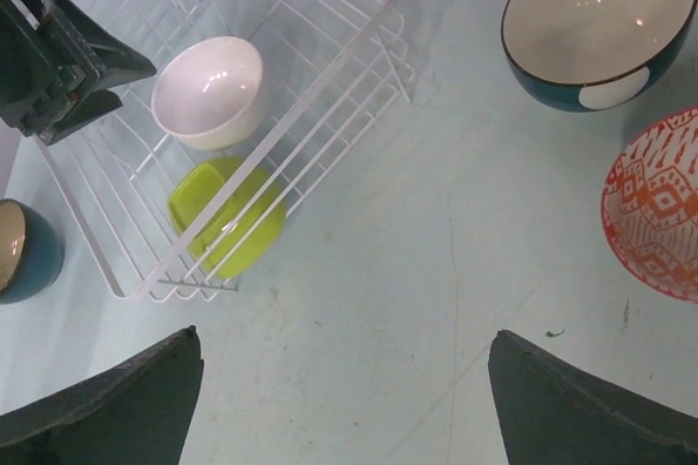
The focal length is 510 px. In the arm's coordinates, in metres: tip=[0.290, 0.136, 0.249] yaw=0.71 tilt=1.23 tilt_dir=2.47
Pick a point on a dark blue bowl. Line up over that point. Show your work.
Dark blue bowl: at (591, 49)
Going straight down, the gripper lands at: (504, 391)
Error right in the picture ≈ 0.088 m
Error up in the picture ≈ 0.239 m
Picture right, in the arm's axes = (cos(yaw), sin(yaw)) = (cos(0.71), sin(0.71)) = (0.758, 0.652)
Picture up, in the arm's axes = (-sin(yaw), cos(yaw)) = (-0.652, 0.758)
Move = error right × picture right + error up × picture up = 0.088 × (0.758, 0.652) + 0.239 × (-0.652, 0.758) = (-0.089, 0.239) m
New position = tip + move = (0.290, 0.136) + (-0.089, 0.239) = (0.201, 0.375) m
Length of the move = √((-0.089)² + 0.239²) = 0.255 m
Lined up already (within 0.02 m)? 0.255 ≥ 0.02, so no
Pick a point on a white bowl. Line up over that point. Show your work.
White bowl: at (208, 96)
Going straight down, the gripper lands at: (504, 391)
Error right in the picture ≈ -0.240 m
Error up in the picture ≈ 0.280 m
Picture right, in the arm's axes = (cos(yaw), sin(yaw)) = (cos(0.71), sin(0.71)) = (0.758, 0.652)
Picture up, in the arm's axes = (-sin(yaw), cos(yaw)) = (-0.652, 0.758)
Move = error right × picture right + error up × picture up = -0.240 × (0.758, 0.652) + 0.280 × (-0.652, 0.758) = (-0.364, 0.056) m
New position = tip + move = (0.290, 0.136) + (-0.364, 0.056) = (-0.074, 0.192) m
Length of the move = √((-0.364)² + 0.056²) = 0.368 m
Lined up already (within 0.02 m)? 0.368 ≥ 0.02, so no
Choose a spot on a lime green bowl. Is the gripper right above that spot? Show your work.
Lime green bowl: at (201, 184)
Going straight down, the gripper lands at: (504, 391)
Error right in the picture ≈ -0.224 m
Error up in the picture ≈ 0.177 m
Picture right, in the arm's axes = (cos(yaw), sin(yaw)) = (cos(0.71), sin(0.71)) = (0.758, 0.652)
Picture up, in the arm's axes = (-sin(yaw), cos(yaw)) = (-0.652, 0.758)
Move = error right × picture right + error up × picture up = -0.224 × (0.758, 0.652) + 0.177 × (-0.652, 0.758) = (-0.285, -0.012) m
New position = tip + move = (0.290, 0.136) + (-0.285, -0.012) = (0.005, 0.124) m
Length of the move = √((-0.285)² + (-0.012)²) = 0.285 m
Lined up (within 0.02 m)? 0.285 ≥ 0.02, so no
